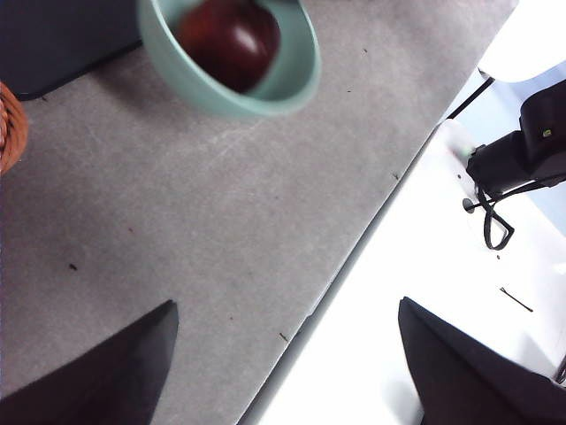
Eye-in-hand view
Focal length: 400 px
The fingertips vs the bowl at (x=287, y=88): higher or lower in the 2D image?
lower
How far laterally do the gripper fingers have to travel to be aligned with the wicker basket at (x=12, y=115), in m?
0.148 left
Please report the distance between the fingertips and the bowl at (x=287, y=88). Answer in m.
0.215
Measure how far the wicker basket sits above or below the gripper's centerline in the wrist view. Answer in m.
0.045 up
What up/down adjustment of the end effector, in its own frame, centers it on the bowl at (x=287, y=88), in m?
0.053 up
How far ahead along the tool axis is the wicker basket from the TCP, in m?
0.113
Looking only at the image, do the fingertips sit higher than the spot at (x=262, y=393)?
yes
